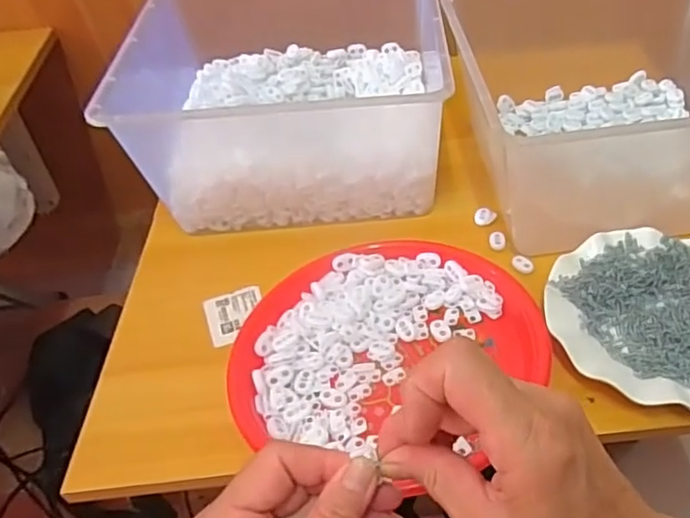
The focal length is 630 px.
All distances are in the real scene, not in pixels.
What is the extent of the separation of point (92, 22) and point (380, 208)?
0.614 m

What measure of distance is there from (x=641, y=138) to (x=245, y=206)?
16.22 inches

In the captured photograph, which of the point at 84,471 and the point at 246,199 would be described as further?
the point at 246,199

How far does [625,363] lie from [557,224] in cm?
17.5

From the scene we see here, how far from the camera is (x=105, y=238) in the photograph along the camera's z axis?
4.051 ft

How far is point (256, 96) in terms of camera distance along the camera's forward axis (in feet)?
2.416

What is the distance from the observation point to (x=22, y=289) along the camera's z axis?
3.833 feet

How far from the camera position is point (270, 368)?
0.504 meters

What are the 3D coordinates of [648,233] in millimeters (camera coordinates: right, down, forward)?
(273, -24, 529)

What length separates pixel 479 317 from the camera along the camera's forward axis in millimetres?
520

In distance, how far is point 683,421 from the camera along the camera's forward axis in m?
0.412

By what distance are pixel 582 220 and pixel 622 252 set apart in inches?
2.69

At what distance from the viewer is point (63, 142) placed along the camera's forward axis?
1.156m

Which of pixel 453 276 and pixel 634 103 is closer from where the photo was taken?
pixel 453 276

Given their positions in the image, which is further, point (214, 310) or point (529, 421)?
point (214, 310)

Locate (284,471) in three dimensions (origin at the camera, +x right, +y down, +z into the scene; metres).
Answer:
(-0.024, 0.091, 0.272)

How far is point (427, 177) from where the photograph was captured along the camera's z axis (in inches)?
23.53

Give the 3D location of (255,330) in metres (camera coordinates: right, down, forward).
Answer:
(-0.068, 0.059, 0.527)

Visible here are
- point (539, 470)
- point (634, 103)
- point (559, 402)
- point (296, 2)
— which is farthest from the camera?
point (296, 2)

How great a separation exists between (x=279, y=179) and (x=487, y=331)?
0.779ft

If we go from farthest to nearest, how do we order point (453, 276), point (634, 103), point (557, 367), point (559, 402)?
1. point (634, 103)
2. point (453, 276)
3. point (557, 367)
4. point (559, 402)

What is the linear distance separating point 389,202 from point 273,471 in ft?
1.261

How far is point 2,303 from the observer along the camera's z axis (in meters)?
1.144
